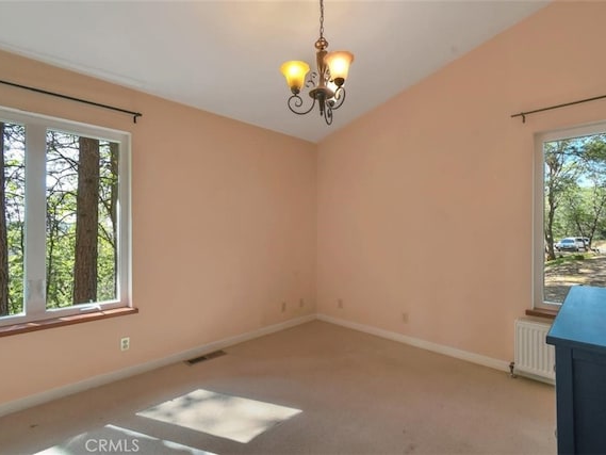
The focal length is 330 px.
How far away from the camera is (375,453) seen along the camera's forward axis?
1.97 m

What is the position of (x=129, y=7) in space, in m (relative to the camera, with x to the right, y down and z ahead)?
(-1.15, -1.46, 2.26)

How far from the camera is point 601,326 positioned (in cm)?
112

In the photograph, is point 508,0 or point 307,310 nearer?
point 508,0

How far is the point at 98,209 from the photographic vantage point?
119 inches

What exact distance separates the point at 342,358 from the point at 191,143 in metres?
2.71

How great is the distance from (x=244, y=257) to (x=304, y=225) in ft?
3.49

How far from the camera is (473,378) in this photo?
2.90 m

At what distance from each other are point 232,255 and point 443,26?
3.09 metres

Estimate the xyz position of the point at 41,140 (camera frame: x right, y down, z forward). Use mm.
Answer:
(-2057, -689, 2696)

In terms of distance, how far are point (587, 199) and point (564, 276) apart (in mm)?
690

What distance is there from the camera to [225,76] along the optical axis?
3.09 metres

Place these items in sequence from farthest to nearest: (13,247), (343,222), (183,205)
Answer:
1. (343,222)
2. (183,205)
3. (13,247)

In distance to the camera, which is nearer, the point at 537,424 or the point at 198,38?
the point at 537,424

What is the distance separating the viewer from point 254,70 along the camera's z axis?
3068 mm

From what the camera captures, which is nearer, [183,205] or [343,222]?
[183,205]

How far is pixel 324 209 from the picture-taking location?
15.4ft

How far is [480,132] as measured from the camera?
10.5 ft

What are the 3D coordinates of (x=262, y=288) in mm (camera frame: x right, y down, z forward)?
(-499, 761, 4168)

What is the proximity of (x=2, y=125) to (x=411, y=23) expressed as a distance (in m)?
3.31

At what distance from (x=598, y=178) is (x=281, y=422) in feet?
10.5

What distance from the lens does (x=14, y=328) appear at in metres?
2.52

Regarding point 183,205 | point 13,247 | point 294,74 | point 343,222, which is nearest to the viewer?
point 294,74
